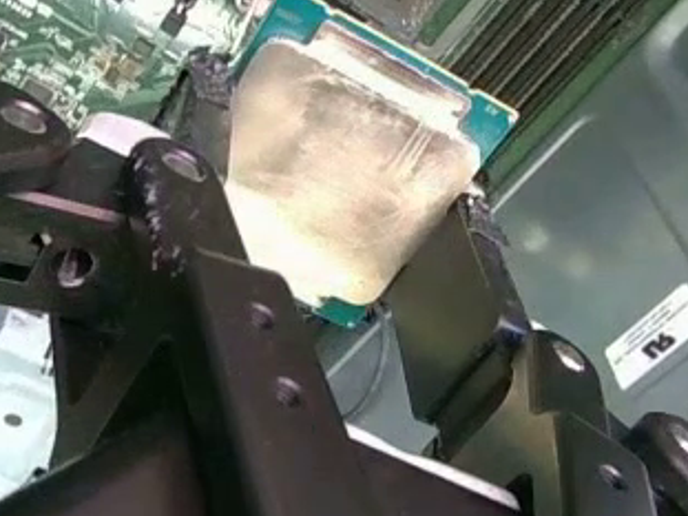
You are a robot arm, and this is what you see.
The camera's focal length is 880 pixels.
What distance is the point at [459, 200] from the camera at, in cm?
Somewhere near 15.1 cm.
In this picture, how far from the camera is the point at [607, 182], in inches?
The point at [607, 182] sits about 11.4 in away.
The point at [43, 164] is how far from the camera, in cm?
Estimated at 9.9 cm.
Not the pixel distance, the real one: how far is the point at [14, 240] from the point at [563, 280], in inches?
I get 8.5 in.
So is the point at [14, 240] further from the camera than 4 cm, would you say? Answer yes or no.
yes
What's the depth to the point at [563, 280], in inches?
About 11.2 in.
